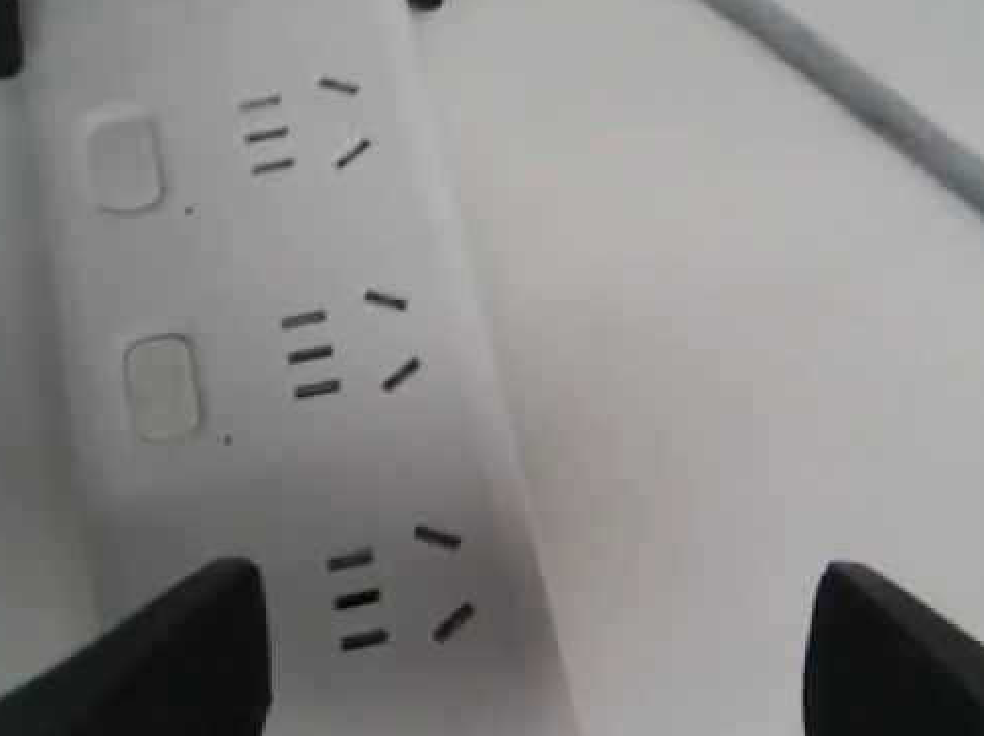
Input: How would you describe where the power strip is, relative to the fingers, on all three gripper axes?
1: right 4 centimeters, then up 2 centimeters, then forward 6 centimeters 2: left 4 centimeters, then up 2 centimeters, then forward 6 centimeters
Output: 2: left 4 centimeters, then up 2 centimeters, then forward 6 centimeters
